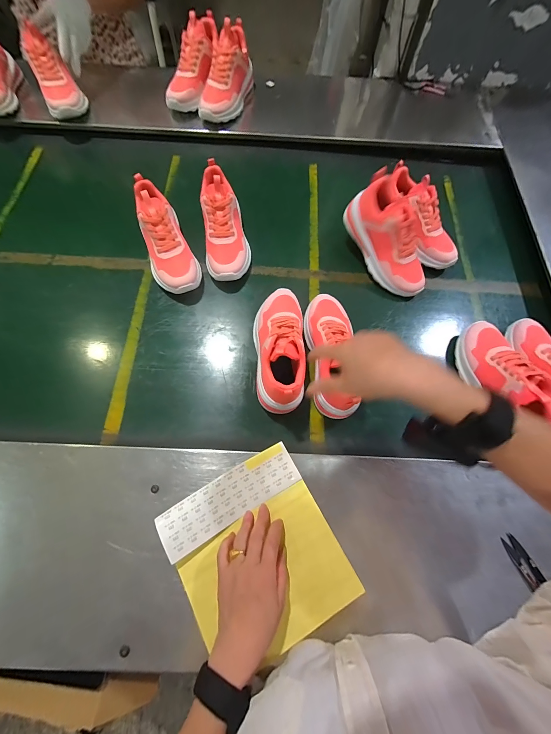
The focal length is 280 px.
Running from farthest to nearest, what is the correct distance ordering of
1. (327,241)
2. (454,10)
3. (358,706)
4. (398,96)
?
(327,241), (398,96), (454,10), (358,706)

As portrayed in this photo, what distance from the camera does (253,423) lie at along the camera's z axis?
487 mm

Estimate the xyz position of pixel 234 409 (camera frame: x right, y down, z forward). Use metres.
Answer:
(-0.073, 0.074, 0.496)

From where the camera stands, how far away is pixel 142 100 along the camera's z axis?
896mm

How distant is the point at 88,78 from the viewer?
0.790m

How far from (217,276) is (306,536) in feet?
1.552

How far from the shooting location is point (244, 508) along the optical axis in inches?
16.27

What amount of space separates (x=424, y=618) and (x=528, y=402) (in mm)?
355

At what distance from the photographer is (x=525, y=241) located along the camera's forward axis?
62.0 cm

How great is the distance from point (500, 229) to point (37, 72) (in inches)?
44.31

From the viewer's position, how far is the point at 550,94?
747mm

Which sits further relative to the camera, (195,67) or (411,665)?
(195,67)

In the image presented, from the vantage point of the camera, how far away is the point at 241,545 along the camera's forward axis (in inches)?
14.42

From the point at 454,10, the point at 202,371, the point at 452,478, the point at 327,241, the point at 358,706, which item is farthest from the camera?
the point at 327,241

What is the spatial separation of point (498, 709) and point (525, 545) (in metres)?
0.302

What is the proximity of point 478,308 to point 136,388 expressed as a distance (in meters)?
0.700

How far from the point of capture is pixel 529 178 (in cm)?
64.8

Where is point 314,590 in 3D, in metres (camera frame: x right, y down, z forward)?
(0.052, 0.300, 0.378)

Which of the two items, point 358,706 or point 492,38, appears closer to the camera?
point 358,706

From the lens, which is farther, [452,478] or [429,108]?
[429,108]

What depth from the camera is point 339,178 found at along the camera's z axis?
3.883 feet

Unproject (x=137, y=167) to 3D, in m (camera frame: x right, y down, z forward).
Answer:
(-0.509, -0.738, 1.041)

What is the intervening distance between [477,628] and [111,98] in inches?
57.74
